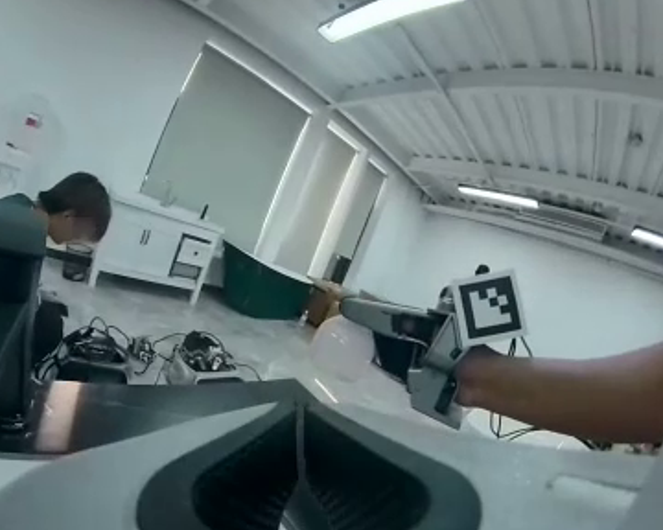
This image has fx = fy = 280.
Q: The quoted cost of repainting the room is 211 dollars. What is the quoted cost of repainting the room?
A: 211 dollars
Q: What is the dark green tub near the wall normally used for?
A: Bathing
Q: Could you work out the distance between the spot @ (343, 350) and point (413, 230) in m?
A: Roughly 5.41 metres.
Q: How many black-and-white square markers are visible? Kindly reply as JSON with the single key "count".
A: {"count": 1}
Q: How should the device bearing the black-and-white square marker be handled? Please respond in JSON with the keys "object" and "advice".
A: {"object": "device with the square marker", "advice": "Hold it firmly by its body and avoid covering, bending or scratching the marker."}
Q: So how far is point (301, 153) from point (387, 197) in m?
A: Roughly 1.82 metres.
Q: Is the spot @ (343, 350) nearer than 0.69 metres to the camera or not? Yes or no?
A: Yes.
